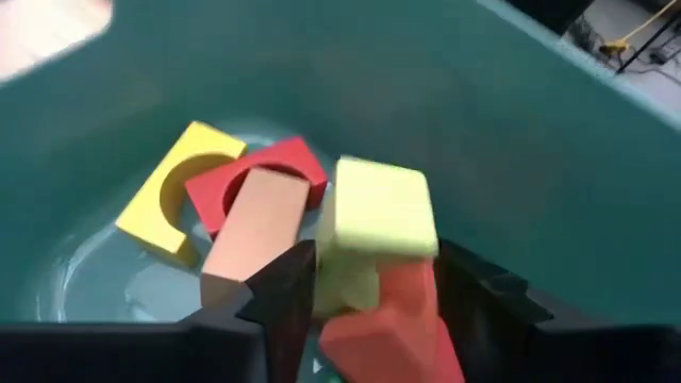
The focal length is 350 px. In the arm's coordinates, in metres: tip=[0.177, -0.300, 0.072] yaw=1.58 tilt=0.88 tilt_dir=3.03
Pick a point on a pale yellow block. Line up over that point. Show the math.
Pale yellow block: pixel (371, 217)
Spot straight below the gripper: (376, 251)
Offset right in the picture: about -0.005 m
Offset up in the picture: about 0.005 m
Picture right, in the arm's axes = (cos(yaw), sin(yaw)) = (cos(1.58), sin(1.58)) = (-0.009, 1.000)
Picture up, in the arm's axes = (-sin(yaw), cos(yaw)) = (-1.000, -0.009)
Move = offset right * picture right + offset up * picture up = -0.005 * (-0.009, 1.000) + 0.005 * (-1.000, -0.009) = (-0.005, -0.005) m
Goal = tip + move = (0.177, -0.300) + (-0.005, -0.005) = (0.172, -0.305) m
Distance to move = sqrt((-0.005)^2 + (-0.005)^2) = 0.007 m
Already lined up (within 0.02 m)? 0.007 < 0.02, so yes
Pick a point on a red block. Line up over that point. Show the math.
Red block: pixel (399, 318)
Spot straight below the gripper: (376, 251)
Offset right in the picture: about 0.009 m
Offset up in the picture: about -0.019 m
Picture right, in the arm's axes = (cos(yaw), sin(yaw)) = (cos(1.58), sin(1.58)) = (-0.009, 1.000)
Picture up, in the arm's axes = (-sin(yaw), cos(yaw)) = (-1.000, -0.009)
Move = offset right * picture right + offset up * picture up = 0.009 * (-0.009, 1.000) + (-0.019) * (-1.000, -0.009) = (0.019, 0.009) m
Goal = tip + move = (0.177, -0.300) + (0.019, 0.009) = (0.196, -0.291) m
Distance to move = sqrt(0.019^2 + 0.009^2) = 0.021 m
Already lined up (within 0.02 m)? 0.021 >= 0.02, so no
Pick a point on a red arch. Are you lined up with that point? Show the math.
Red arch: pixel (283, 169)
Spot straight below the gripper: (376, 251)
Offset right in the picture: about -0.034 m
Offset up in the picture: about 0.052 m
Picture right, in the arm's axes = (cos(yaw), sin(yaw)) = (cos(1.58), sin(1.58)) = (-0.009, 1.000)
Picture up, in the arm's axes = (-sin(yaw), cos(yaw)) = (-1.000, -0.009)
Move = offset right * picture right + offset up * picture up = -0.034 * (-0.009, 1.000) + 0.052 * (-1.000, -0.009) = (-0.052, -0.034) m
Goal = tip + move = (0.177, -0.300) + (-0.052, -0.034) = (0.125, -0.334) m
Distance to move = sqrt((-0.052)^2 + (-0.034)^2) = 0.062 m
Lined up (within 0.02 m)? 0.062 >= 0.02, so no
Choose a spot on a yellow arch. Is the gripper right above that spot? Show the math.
Yellow arch: pixel (175, 197)
Spot straight below the gripper: (376, 251)
Offset right in the picture: about -0.085 m
Offset up in the picture: about 0.041 m
Picture right, in the arm's axes = (cos(yaw), sin(yaw)) = (cos(1.58), sin(1.58)) = (-0.009, 1.000)
Picture up, in the arm's axes = (-sin(yaw), cos(yaw)) = (-1.000, -0.009)
Move = offset right * picture right + offset up * picture up = -0.085 * (-0.009, 1.000) + 0.041 * (-1.000, -0.009) = (-0.040, -0.085) m
Goal = tip + move = (0.177, -0.300) + (-0.040, -0.085) = (0.137, -0.385) m
Distance to move = sqrt((-0.040)^2 + (-0.085)^2) = 0.094 m
Lined up (within 0.02 m)? 0.094 >= 0.02, so no
